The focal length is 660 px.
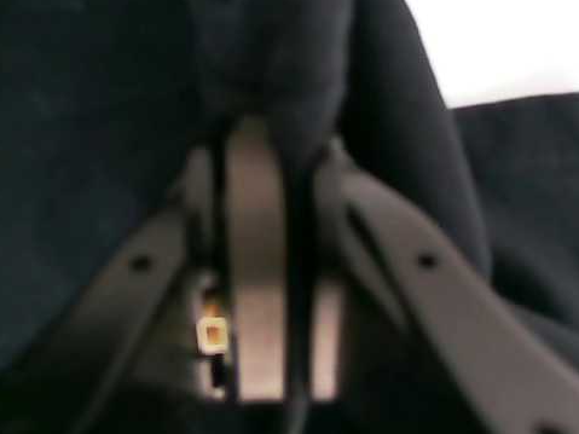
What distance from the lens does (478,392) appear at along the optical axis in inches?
2.42

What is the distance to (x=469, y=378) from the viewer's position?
6.3 cm

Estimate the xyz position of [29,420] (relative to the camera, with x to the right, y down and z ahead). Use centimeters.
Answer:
(-2.3, 1.8, 5.9)

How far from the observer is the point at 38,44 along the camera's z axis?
0.522ft

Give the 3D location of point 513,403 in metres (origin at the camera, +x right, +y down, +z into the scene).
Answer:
(0.020, 0.017, 0.060)

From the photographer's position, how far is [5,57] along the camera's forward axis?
160 millimetres

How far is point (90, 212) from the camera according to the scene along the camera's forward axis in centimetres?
16.2

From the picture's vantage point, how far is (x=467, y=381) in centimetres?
6.3

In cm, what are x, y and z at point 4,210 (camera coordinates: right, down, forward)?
(-7.1, -0.2, 16.4)

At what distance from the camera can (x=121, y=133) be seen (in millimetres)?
159

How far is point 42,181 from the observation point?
0.534 feet

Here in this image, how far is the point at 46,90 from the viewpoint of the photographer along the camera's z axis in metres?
0.160
